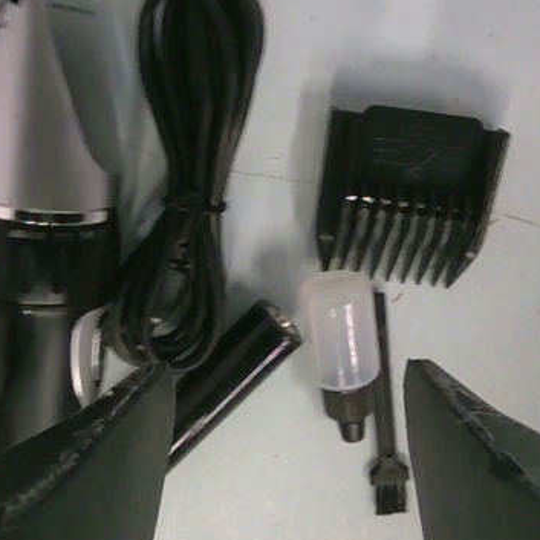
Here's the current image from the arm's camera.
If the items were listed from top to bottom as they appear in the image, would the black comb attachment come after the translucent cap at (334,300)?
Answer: No
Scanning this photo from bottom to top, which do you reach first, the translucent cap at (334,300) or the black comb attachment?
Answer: The translucent cap
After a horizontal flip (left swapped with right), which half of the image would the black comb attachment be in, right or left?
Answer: Left
